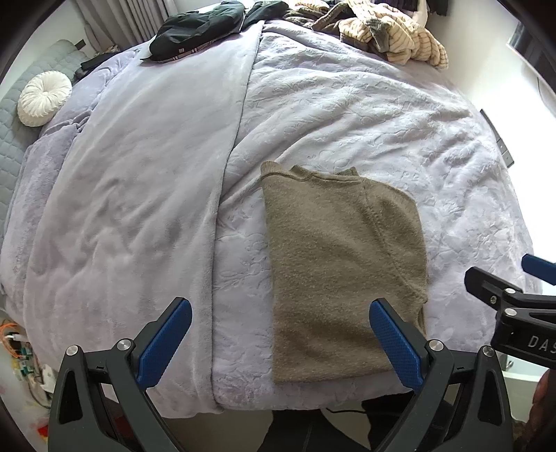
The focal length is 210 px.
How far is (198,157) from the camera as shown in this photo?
1.141 ft

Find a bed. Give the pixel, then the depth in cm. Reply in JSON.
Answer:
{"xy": [146, 180], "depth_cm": 32.9}

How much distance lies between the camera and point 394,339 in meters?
0.080

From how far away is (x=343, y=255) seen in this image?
0.246 m

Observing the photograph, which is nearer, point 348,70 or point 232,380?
point 232,380

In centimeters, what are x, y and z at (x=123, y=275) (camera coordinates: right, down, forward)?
(-25.4, 6.5, 27.2)

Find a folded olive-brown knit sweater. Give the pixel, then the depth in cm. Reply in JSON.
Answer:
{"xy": [340, 271], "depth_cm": 23.7}

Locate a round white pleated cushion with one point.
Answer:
(43, 97)

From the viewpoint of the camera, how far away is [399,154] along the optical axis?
13.47 inches

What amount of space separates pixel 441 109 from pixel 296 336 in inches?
22.73

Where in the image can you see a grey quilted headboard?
[10,138]

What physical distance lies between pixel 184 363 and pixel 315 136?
1.374 ft

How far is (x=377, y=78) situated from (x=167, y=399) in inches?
29.86

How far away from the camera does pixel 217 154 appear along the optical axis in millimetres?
341

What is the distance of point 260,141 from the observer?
344 millimetres

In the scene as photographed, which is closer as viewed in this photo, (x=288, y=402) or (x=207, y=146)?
(x=288, y=402)

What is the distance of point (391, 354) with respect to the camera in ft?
0.261

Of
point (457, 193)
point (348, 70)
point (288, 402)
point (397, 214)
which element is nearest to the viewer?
point (288, 402)

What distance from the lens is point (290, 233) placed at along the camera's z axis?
24.9 cm

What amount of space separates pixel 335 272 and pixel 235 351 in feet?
0.534

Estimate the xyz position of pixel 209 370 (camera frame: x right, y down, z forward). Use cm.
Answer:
(-9.3, 17.6, 22.7)
